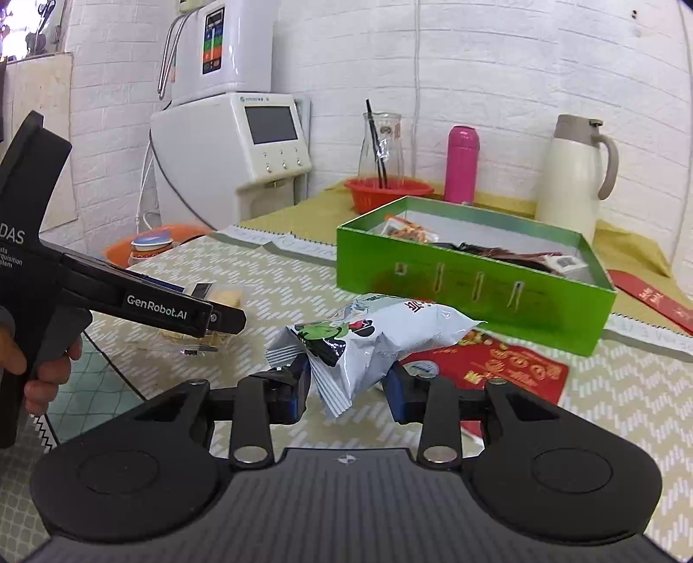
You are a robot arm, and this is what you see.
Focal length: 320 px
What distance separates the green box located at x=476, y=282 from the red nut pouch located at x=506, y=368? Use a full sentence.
Measured in 3D, the distance from the green box located at x=476, y=282 to the red nut pouch located at x=506, y=368 is 8.6 centimetres.
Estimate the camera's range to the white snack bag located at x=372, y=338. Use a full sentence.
Measured from the camera, the white snack bag located at x=372, y=338 is 11.9 centimetres away.
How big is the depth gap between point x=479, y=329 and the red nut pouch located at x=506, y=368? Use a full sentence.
The depth of point x=479, y=329 exceeds that of the red nut pouch located at x=506, y=368 by 7.1 centimetres.
